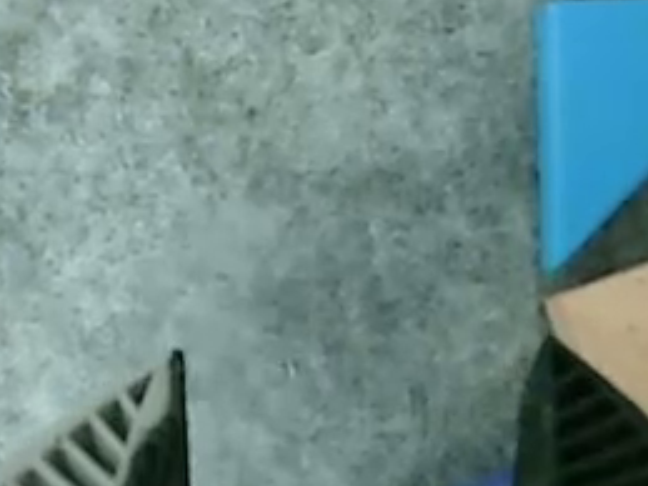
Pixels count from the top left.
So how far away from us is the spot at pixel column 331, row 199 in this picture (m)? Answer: 0.159 m
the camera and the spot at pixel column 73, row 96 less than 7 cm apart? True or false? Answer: false
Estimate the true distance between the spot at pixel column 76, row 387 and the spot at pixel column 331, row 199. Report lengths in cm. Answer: 4.5 cm
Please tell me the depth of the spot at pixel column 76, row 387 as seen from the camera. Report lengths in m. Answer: 0.160 m
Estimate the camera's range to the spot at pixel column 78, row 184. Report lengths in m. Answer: 0.161 m
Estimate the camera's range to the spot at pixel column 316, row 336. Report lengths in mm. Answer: 158 mm
